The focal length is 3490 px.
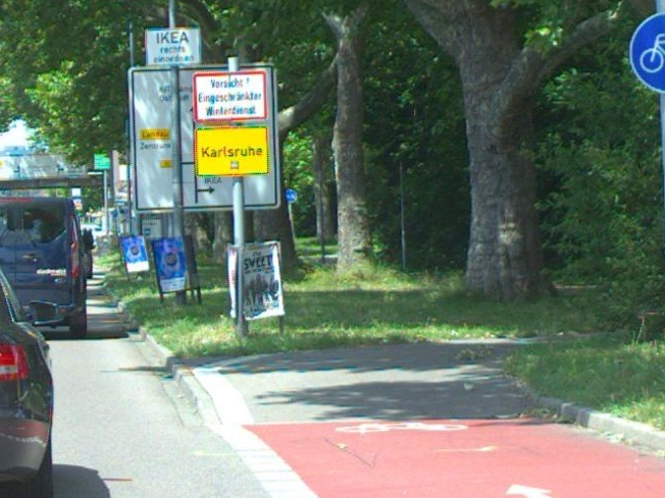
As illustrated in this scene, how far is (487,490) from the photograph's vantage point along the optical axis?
19.6 metres

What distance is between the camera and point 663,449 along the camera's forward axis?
74.4 ft

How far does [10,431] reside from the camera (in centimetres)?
1681

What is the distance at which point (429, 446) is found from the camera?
2344cm

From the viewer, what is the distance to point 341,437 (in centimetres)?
2446

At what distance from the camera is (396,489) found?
19498 mm

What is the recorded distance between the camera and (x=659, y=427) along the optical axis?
23843mm
